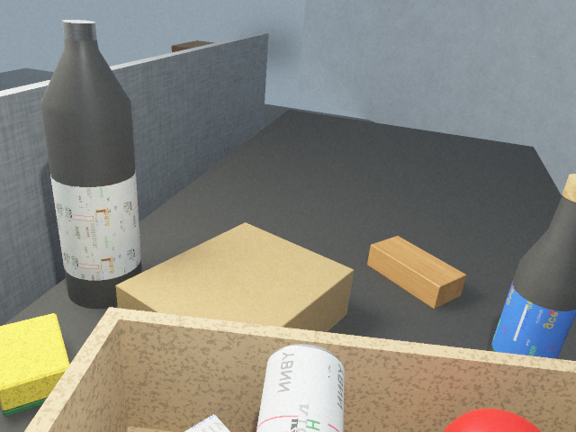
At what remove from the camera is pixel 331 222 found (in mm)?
821

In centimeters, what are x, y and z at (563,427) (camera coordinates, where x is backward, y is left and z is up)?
(-38.5, -21.9, -16.8)

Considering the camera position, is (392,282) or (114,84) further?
(392,282)

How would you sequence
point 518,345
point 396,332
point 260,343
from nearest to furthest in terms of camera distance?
1. point 260,343
2. point 518,345
3. point 396,332

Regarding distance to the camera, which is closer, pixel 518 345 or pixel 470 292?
pixel 518 345

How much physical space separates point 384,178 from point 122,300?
668 millimetres

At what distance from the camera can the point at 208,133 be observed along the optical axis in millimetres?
1159

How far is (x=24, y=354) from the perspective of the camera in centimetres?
44.9

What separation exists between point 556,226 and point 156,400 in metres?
0.379

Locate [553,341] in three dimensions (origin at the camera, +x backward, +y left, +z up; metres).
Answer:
(-0.454, -0.248, -0.118)

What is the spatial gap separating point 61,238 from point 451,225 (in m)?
0.620

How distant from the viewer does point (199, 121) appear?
1098 millimetres

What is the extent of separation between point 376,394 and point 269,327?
0.333 ft

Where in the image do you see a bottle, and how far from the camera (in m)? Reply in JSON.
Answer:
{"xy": [92, 170], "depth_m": 0.494}

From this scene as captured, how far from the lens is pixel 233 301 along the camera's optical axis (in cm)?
49.3

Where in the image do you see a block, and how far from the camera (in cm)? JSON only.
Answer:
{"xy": [417, 271], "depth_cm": 63.5}

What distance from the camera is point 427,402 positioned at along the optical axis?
38.5cm

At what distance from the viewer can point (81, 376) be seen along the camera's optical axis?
0.319 m

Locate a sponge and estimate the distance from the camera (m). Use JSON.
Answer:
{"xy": [30, 363], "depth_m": 0.440}

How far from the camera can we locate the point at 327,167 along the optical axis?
106.0 cm
